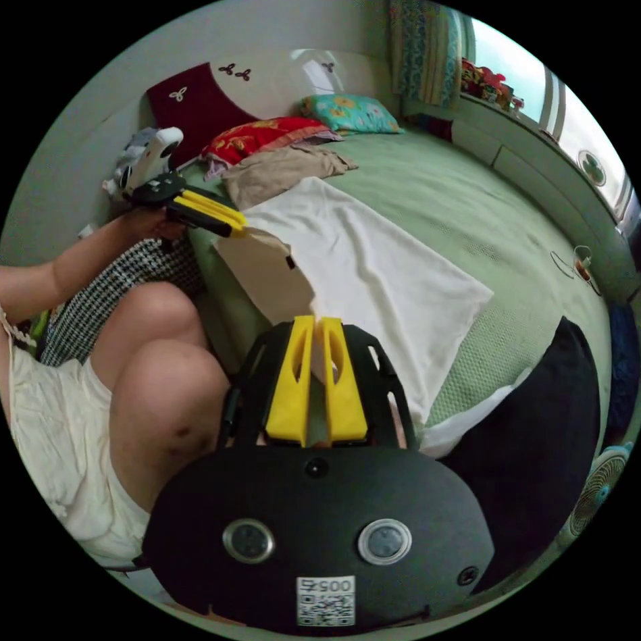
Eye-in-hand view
Between pixel (x=331, y=283) and pixel (x=463, y=191), the nearer to the camera turns out to be pixel (x=331, y=283).
Between pixel (x=341, y=313) and pixel (x=168, y=271), the nearer to the camera turns out to be pixel (x=341, y=313).
Between pixel (x=244, y=319) and pixel (x=424, y=350), the nearer to the camera turns out to be pixel (x=424, y=350).
The depth of pixel (x=325, y=215) is 43.4 centimetres.
Straight-line distance, pixel (x=168, y=271) to pixel (x=244, y=319): 81.5 centimetres.
Straight-line distance, pixel (x=325, y=215) to pixel (x=463, y=191): 60.2 centimetres.
The actual distance between pixel (x=331, y=283) and pixel (x=424, y=350) is close to 20.2 centimetres.
